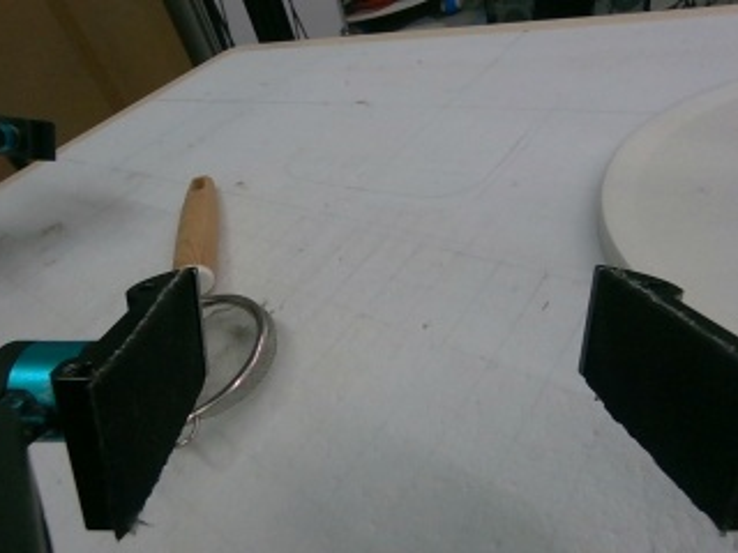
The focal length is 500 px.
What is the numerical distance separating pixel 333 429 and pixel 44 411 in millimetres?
114

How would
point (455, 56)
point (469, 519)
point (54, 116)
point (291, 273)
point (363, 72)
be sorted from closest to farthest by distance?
1. point (469, 519)
2. point (291, 273)
3. point (455, 56)
4. point (363, 72)
5. point (54, 116)

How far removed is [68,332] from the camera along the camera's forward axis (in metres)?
0.256

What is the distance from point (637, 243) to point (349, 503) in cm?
13.3

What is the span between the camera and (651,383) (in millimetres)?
82

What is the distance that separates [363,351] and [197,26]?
2.057 m

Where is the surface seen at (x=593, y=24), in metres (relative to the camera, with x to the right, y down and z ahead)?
(0.166, -0.187, 0.378)

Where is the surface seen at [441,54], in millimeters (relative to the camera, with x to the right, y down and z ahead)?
(60, -185, 419)

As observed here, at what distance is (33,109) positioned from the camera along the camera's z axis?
1.571 meters

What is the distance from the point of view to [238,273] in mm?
256

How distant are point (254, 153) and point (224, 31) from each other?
1158mm

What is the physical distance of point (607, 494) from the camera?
134mm

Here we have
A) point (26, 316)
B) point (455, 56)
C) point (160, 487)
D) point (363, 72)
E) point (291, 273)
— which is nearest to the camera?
point (160, 487)

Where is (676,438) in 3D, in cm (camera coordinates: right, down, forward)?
(4.5, 2.4, 7.6)

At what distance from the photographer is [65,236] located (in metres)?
0.349

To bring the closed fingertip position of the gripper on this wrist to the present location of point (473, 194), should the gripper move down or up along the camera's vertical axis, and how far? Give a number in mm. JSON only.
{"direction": "up", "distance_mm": 47}

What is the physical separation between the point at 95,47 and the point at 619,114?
6.294 ft

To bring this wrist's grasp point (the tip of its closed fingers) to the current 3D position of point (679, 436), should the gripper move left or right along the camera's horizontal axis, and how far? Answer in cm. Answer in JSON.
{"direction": "right", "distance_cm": 4.3}

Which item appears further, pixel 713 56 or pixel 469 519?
pixel 713 56

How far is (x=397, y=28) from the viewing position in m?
2.585

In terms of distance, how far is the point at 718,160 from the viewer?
0.671ft

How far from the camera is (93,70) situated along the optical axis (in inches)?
66.46

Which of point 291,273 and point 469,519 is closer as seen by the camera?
point 469,519

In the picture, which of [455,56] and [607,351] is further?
[455,56]

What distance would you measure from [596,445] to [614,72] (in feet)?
0.832

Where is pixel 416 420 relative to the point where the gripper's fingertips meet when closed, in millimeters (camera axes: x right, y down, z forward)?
(13, 41, 52)

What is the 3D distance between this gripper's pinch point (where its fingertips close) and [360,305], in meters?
0.101
